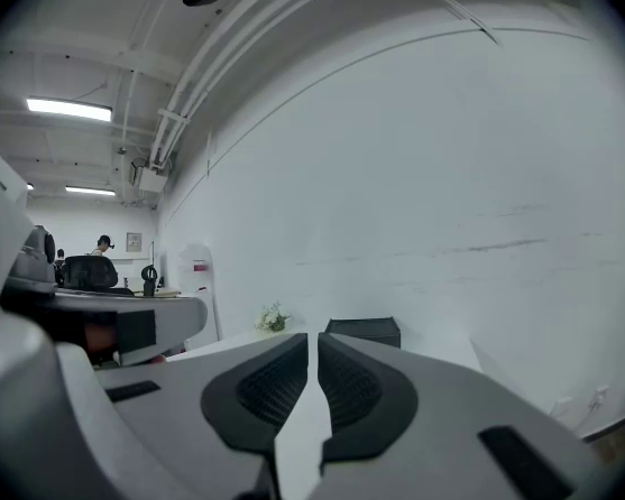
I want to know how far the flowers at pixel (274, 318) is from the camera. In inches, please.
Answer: approximately 28.3 in
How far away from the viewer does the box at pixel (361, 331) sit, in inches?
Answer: approximately 19.8 in
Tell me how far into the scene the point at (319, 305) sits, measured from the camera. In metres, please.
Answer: approximately 0.739 m
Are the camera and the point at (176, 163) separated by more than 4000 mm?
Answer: nope
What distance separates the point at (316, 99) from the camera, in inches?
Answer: approximately 30.2 in
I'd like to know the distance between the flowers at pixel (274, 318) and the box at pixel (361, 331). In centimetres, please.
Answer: approximately 39.6 cm
